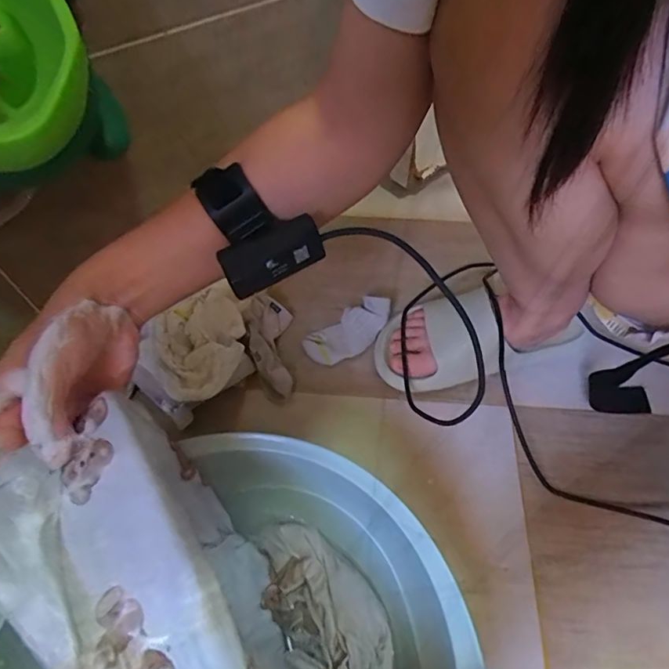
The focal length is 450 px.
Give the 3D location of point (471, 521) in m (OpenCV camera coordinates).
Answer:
(0.132, 0.179, 0.428)

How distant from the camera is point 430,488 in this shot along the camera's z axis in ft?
1.456

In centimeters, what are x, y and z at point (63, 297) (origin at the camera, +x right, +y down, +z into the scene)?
(-17.7, -2.4, 30.0)

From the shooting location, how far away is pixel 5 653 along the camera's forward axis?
305 millimetres

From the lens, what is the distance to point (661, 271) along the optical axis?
12.19 inches

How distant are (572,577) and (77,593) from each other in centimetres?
39.9

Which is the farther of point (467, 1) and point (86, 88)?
point (86, 88)

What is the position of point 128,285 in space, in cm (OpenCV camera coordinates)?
(-14.1, -3.4, 31.4)

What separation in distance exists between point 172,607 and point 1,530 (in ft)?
0.337

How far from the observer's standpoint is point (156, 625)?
0.247 m

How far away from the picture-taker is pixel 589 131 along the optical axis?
194mm

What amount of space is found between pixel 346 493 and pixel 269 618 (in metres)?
0.109

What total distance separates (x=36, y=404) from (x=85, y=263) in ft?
0.314

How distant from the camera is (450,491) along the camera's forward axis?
445mm

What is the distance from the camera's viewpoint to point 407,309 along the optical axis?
548 millimetres

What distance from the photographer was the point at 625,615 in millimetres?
387

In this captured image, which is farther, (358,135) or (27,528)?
(358,135)

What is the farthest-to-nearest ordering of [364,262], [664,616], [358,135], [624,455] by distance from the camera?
[364,262], [624,455], [664,616], [358,135]

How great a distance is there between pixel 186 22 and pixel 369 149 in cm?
26.4

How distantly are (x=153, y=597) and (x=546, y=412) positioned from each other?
0.424m

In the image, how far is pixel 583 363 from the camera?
1.705ft

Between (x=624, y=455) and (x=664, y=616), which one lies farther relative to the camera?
(x=624, y=455)

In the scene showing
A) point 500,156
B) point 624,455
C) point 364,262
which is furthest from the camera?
point 364,262
